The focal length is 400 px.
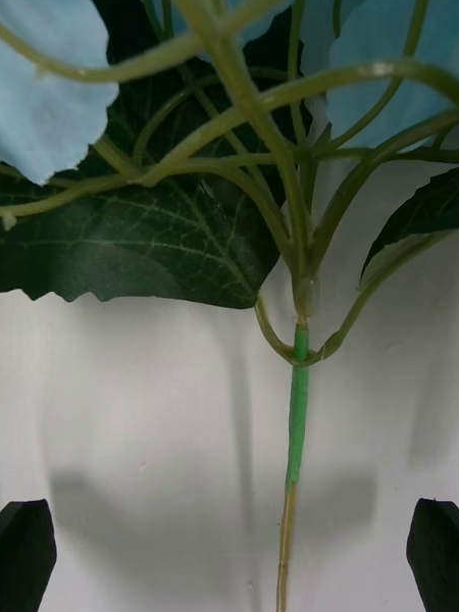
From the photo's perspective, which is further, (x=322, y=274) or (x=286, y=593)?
(x=286, y=593)

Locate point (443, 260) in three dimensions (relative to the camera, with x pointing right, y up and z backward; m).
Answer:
(0.054, 0.011, -0.100)

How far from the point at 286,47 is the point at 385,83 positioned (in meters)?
0.02

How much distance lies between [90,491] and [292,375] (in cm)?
6.8

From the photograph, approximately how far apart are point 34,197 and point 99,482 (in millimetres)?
80

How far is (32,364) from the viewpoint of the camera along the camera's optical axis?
104 millimetres

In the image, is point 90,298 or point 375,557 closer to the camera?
point 90,298

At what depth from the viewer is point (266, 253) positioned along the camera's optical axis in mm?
97

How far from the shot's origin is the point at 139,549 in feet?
0.40

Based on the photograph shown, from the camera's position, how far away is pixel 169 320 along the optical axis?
102 millimetres

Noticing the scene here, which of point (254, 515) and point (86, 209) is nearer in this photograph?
point (86, 209)

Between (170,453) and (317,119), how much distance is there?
0.308 ft

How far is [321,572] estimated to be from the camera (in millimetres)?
125

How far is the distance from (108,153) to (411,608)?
0.17 metres

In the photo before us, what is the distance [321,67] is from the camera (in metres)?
0.09

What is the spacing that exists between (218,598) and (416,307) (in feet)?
0.36

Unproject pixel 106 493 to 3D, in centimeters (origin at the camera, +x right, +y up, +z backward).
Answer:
(-3.6, -5.5, -11.5)

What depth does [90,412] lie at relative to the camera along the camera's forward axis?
4.26 inches

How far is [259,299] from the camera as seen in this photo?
10.1 cm

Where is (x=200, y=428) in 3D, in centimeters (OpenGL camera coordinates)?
(-0.8, -3.4, -11.0)

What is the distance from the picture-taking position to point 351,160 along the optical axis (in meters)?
0.09
